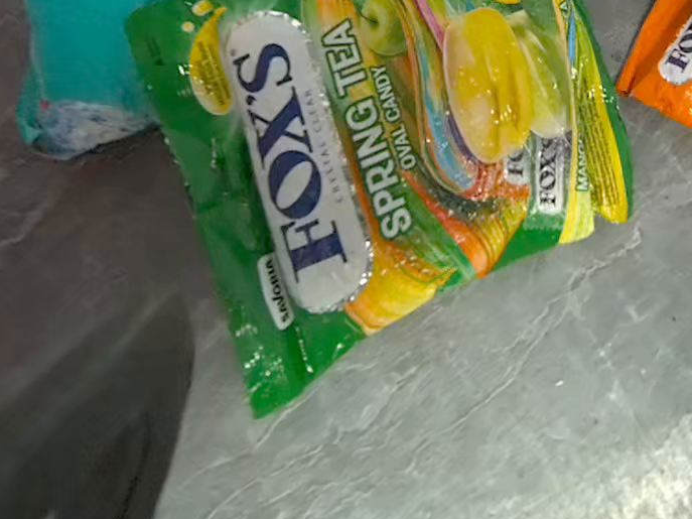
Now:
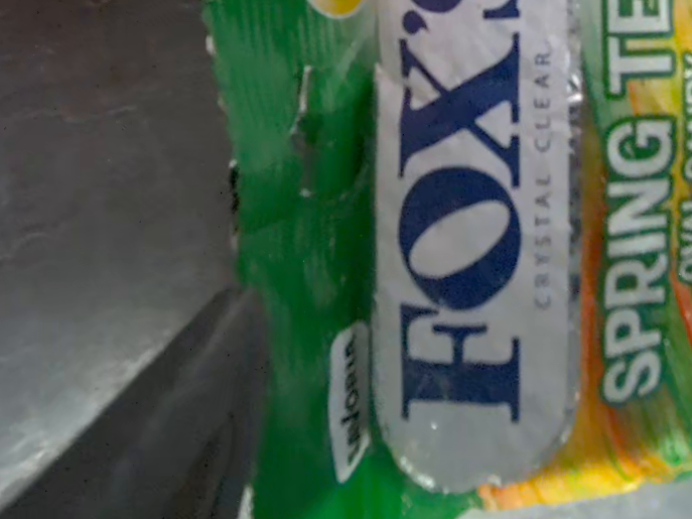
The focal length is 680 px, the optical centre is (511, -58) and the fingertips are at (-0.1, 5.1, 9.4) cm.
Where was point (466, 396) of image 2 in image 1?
[319, 257]
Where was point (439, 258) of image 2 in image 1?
[288, 197]
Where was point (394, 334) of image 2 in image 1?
[280, 242]
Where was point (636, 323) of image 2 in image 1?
[388, 196]
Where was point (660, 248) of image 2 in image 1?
[387, 157]
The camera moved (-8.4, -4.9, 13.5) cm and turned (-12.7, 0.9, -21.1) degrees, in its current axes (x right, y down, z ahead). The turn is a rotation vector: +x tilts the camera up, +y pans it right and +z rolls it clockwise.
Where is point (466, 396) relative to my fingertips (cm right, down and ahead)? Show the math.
Same point in image 1: (319, 257)
Lens distortion: small
With the camera's turn undone = (319, 257) rotated by (12.7, -0.9, 21.1) degrees = (251, 8)
Parallax in y = 8 − 396 = -388 px
Pixels from centre = 8 − (-58) = 66 px
Depth = (focal length × move down − pixels from centre × move ahead) ÷ parallax = (680 × (-4.9) − 66 × 13.5) ÷ (-388) = (-3332 − 891) ÷ (-388) = -4223 ÷ (-388) = 10.9 cm
Right of the camera ≈ -0.7 cm
Down from the camera ≈ 6.8 cm
From the fingertips = (right, down, depth) − fingertips = (-0.7, 6.8, 10.9) − (-0.1, 5.1, 9.4) = (-0.6, 1.7, 1.5) cm
Between the fingers? no
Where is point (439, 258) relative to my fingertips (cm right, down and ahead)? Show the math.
Same point in image 1: (288, 197)
Lens distortion: small
With the camera's turn undone = (288, 197) rotated by (12.7, -0.9, 21.1) degrees = (239, -54)
Parallax in y = -54 − 258 = -312 px
Pixels from centre = -54 − (-58) = 4 px
Depth = (focal length × move down − pixels from centre × move ahead) ÷ parallax = (680 × (-4.9) − 4 × 13.5) ÷ (-312) = (-3332 − 54) ÷ (-312) = -3386 ÷ (-312) = 10.9 cm
Right of the camera ≈ -1.1 cm
Down from the camera ≈ 4.7 cm
From the fingertips = (right, down, depth) − fingertips = (-1.1, 4.7, 10.9) − (-0.1, 5.1, 9.4) = (-1.0, -0.4, 1.5) cm
Between the fingers? maybe
